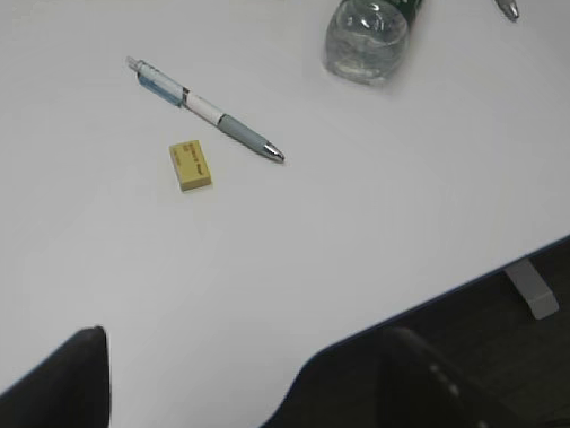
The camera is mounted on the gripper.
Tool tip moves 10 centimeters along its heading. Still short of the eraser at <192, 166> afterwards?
yes

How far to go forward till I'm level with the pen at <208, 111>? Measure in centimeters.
30.6 centimeters

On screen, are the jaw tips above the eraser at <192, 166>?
no

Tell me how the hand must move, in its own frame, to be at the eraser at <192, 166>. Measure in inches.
1.2 inches to the left, then 1.2 inches down, then 10.5 inches forward

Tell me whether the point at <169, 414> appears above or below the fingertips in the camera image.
below

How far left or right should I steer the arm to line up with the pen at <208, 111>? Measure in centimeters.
2.0 centimeters to the left

